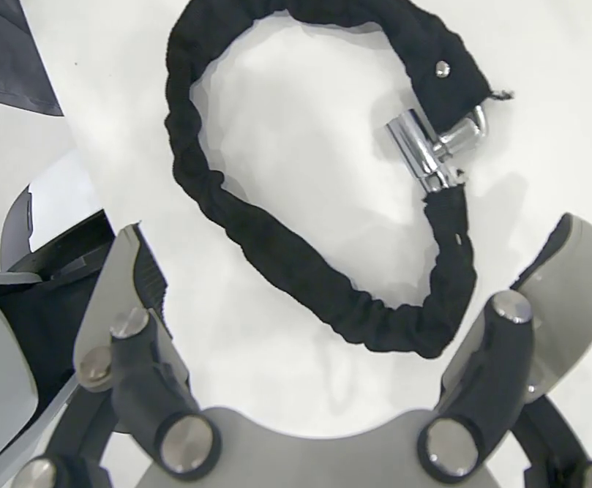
How far back from the lens is the silver lock located at <416, 151>, in cm? Round it.
17cm.
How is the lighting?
Bright, with soft shadows
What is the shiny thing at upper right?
It is a silver metal lock.
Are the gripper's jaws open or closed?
Wide open
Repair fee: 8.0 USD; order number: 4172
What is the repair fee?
8.0 USD
